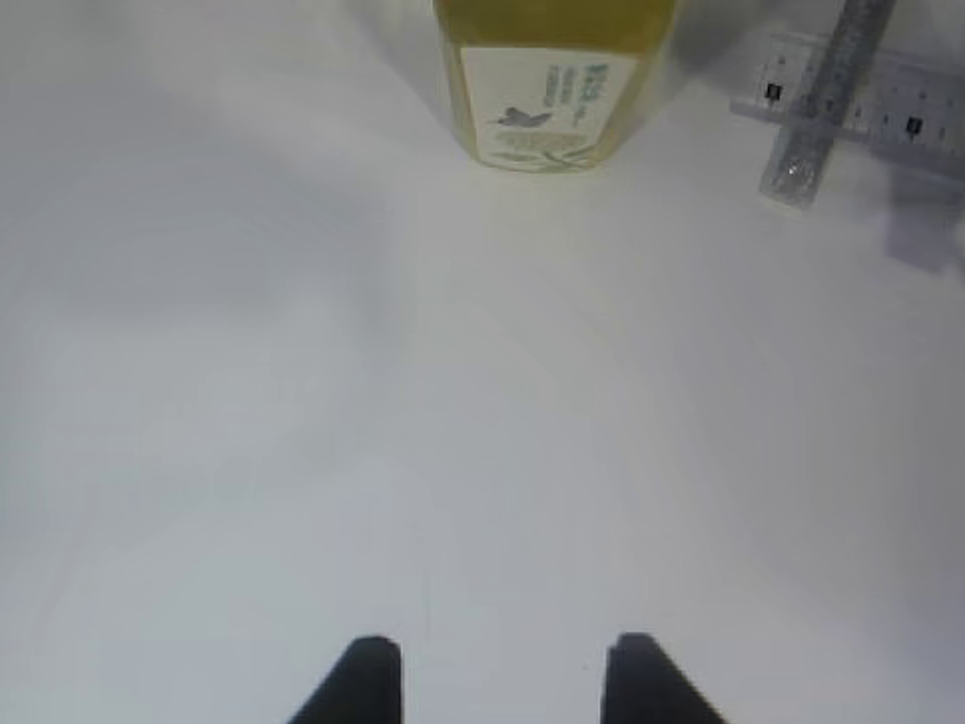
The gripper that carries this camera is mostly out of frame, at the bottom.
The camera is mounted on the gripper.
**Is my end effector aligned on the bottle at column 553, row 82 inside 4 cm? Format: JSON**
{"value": false}

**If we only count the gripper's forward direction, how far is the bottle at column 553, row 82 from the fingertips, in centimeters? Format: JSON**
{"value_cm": 17.5}

